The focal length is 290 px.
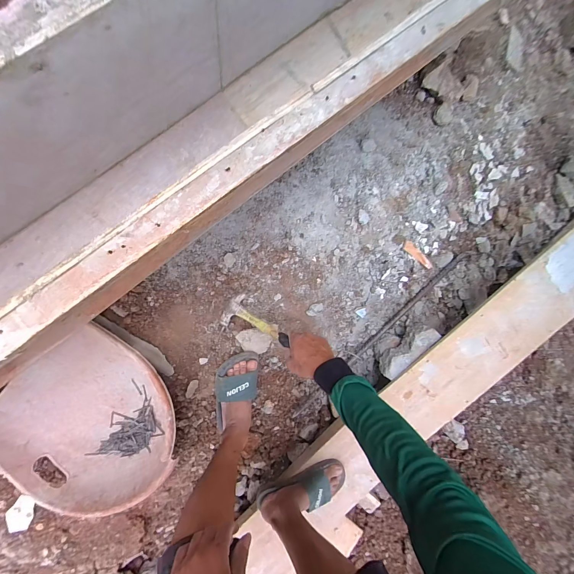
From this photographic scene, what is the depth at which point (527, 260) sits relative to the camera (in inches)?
40.05

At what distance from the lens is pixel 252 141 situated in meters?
0.382

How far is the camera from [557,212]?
107.7 cm

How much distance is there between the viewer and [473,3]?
1.430ft

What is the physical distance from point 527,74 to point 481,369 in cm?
95.1

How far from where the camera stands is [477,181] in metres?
0.976

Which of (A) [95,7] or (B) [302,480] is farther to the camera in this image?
(B) [302,480]

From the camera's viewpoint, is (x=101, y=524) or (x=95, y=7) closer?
(x=95, y=7)

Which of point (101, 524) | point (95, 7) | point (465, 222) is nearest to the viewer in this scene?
point (95, 7)

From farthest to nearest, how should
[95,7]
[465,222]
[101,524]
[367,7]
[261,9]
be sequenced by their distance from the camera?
[465,222], [101,524], [367,7], [261,9], [95,7]

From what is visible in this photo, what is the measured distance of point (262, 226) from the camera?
75.6 centimetres

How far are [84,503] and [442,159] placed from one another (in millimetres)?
1328

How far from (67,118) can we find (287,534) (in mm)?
920

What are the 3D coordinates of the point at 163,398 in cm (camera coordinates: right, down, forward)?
(-26.6, 24.1, 63.6)

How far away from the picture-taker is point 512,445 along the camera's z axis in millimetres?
975

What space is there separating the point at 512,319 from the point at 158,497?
1131 mm

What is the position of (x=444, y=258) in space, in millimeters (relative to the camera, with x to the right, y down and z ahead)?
(523, -95, 973)

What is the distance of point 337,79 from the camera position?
15.61 inches

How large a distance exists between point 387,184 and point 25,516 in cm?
128.6

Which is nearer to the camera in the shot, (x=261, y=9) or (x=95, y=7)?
(x=95, y=7)

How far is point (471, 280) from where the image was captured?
100.5 centimetres

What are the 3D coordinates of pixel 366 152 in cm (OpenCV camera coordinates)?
(21.9, -37.0, 80.6)

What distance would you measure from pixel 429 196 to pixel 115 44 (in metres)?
0.864
